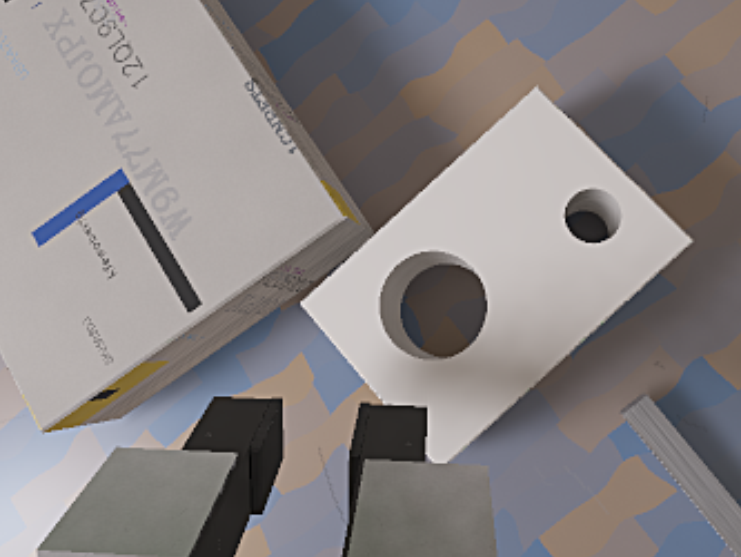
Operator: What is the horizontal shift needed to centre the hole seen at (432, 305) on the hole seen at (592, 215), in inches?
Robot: 2 inches.
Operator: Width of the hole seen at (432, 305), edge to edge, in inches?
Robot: 1 inch.
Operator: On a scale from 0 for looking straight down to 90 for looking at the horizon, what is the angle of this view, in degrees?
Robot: 14°.
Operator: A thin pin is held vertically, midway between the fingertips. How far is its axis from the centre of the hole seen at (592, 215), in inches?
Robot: 3 inches.
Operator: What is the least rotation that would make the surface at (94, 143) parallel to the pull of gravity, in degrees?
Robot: 90°.
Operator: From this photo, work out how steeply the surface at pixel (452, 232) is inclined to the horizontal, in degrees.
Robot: 0°.
